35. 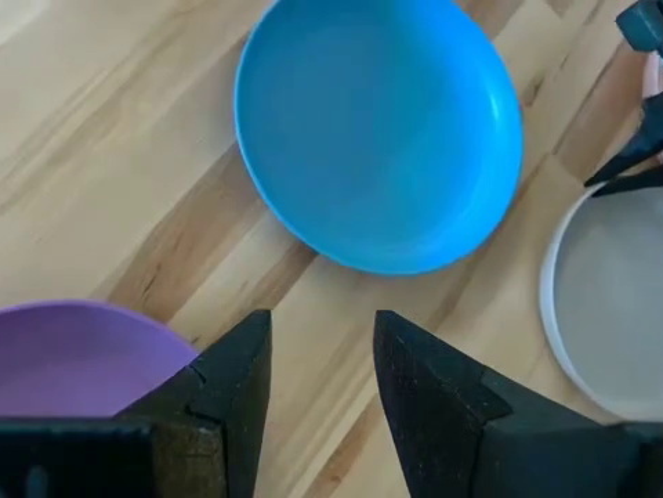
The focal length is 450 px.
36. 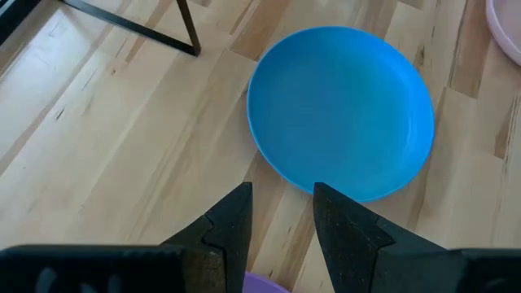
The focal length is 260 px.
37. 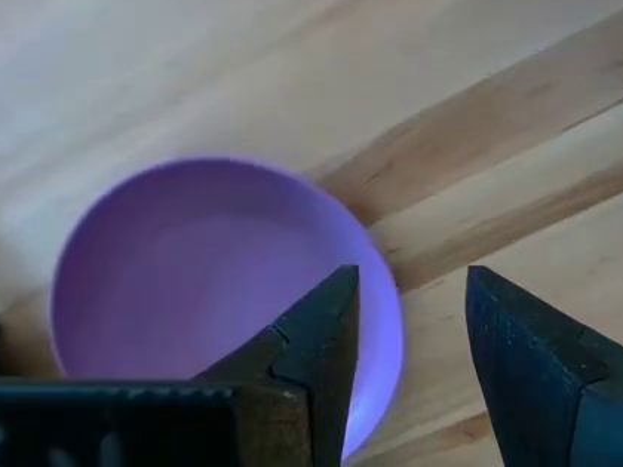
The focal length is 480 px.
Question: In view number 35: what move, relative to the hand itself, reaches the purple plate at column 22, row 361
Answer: Looks like 15.1 cm left, 8.0 cm down and 10.5 cm forward.

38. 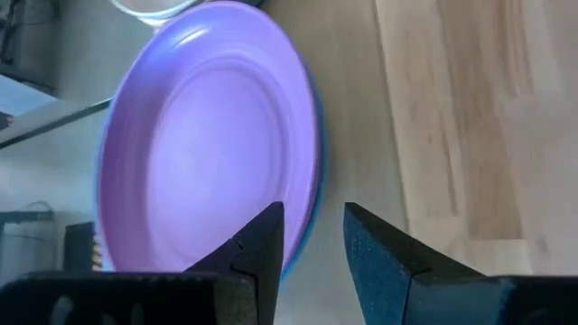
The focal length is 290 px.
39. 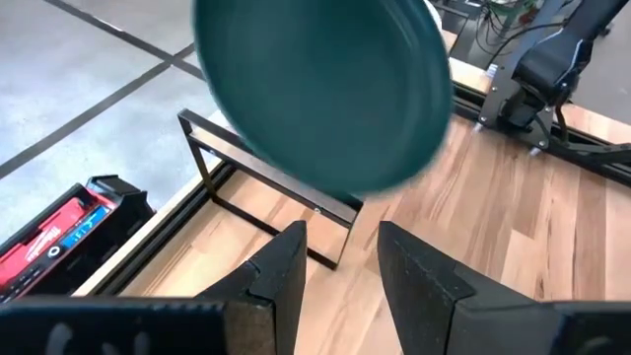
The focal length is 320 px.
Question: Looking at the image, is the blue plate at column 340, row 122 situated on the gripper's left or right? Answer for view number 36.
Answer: Right.

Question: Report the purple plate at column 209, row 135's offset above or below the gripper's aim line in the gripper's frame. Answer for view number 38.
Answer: Roughly 1.0 cm up.

